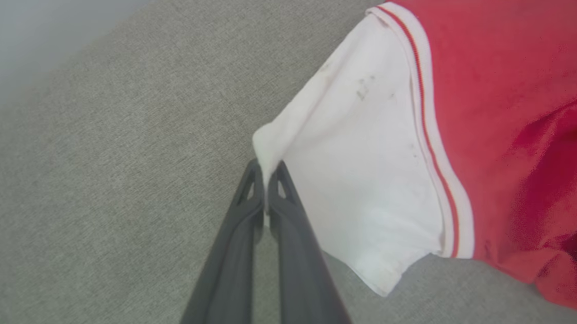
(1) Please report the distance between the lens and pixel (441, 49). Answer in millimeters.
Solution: Maybe 166mm.
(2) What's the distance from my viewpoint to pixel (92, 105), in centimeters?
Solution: Looks like 18.4cm.
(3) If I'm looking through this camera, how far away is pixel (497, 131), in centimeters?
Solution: Its depth is about 16.9cm.
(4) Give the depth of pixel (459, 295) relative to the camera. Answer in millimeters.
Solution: The depth is 160mm.
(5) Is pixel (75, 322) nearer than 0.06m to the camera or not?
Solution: No
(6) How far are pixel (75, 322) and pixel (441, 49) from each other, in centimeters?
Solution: Somewhere around 29.7cm.
